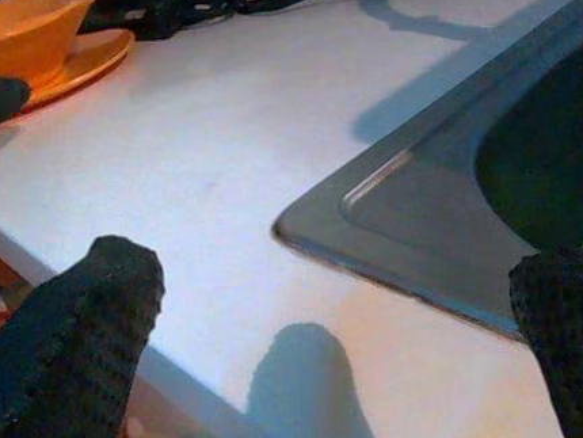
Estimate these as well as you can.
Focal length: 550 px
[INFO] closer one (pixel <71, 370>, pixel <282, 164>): Pixel <71, 370>.
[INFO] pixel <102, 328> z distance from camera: 7.7 centimeters.
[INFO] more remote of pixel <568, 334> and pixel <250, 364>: Pixel <250, 364>.
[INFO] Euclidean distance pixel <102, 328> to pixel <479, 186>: 19.7 centimeters.
